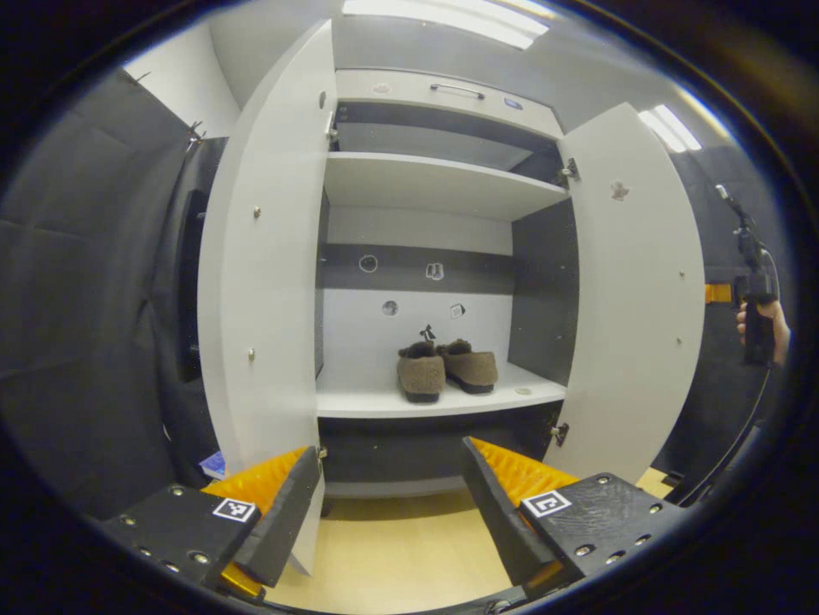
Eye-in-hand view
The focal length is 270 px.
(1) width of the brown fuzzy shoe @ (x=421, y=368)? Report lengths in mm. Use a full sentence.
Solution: Width-wise, the brown fuzzy shoe @ (x=421, y=368) comes in at 81 mm.
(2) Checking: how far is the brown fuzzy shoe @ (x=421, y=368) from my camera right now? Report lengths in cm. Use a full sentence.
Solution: The brown fuzzy shoe @ (x=421, y=368) sits 43.5 cm from the camera.
